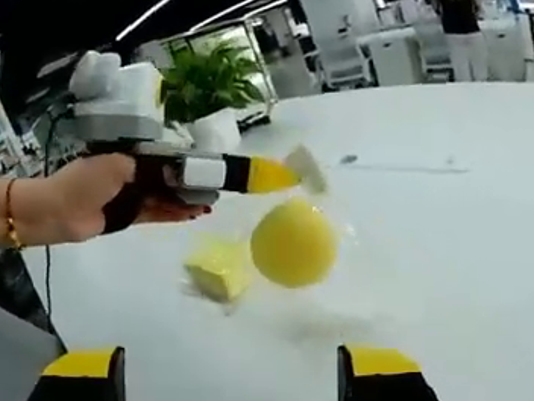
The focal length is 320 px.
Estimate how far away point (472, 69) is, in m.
1.969
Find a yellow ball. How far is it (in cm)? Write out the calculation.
Pixel: (293, 243)
Endpoints: (265, 216), (325, 276)
Apparent size = sqrt((325 - 265)^2 + (276 - 216)^2) = 85 px
Real size: about 7.6 cm
Depth = focal length * real size / apparent size = 320 * 7.6 / 85 = 28.6 cm
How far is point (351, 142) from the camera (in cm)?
69.5
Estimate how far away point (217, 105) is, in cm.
88.2
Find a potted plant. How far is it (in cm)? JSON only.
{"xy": [205, 84], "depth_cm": 84.5}
